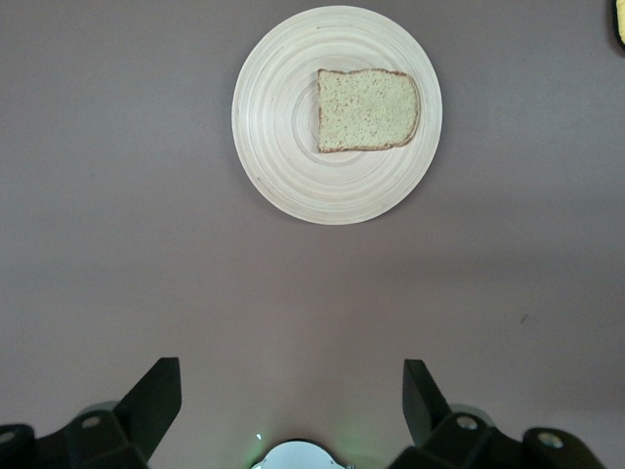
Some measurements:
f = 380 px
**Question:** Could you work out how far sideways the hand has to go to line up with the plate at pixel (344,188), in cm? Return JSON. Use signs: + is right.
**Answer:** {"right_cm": 5.4}

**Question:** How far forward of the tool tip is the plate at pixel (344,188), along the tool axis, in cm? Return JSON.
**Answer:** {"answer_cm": 43.2}

